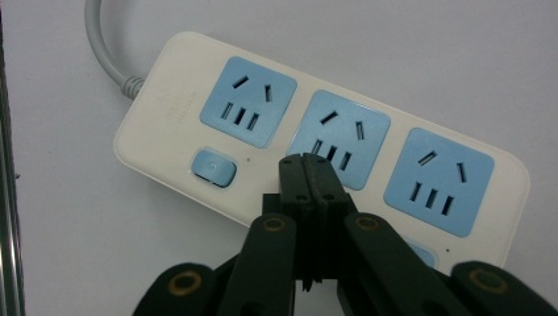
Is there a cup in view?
No, there is no cup.

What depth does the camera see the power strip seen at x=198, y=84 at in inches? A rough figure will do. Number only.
5

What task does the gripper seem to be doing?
Probably reaching toward a power strip

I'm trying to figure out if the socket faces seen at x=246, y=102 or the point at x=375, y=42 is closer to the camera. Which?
socket faces seen at x=246, y=102

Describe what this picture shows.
A black gripper is in front of a white power strip with blue socket faces, which lies on a pale surface with its grey cord running off to the upper left.

